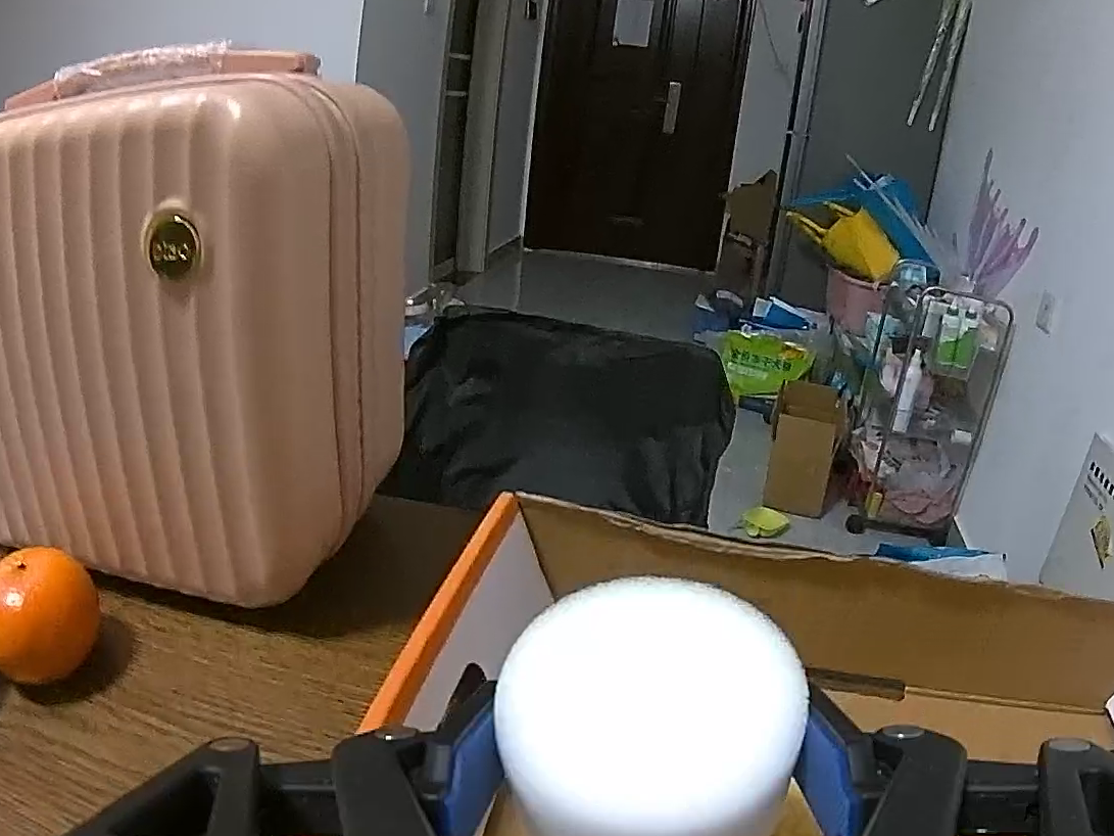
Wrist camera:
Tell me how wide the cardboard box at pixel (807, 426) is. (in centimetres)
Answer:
The breadth of the cardboard box at pixel (807, 426) is about 16.3 cm.
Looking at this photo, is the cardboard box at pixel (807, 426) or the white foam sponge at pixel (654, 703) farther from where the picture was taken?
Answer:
Of the two, the cardboard box at pixel (807, 426) and the white foam sponge at pixel (654, 703), the farther is the cardboard box.
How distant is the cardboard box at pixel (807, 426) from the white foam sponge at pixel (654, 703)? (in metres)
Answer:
The actual distance between the white foam sponge at pixel (654, 703) and the cardboard box at pixel (807, 426) is close to 1.878 m.
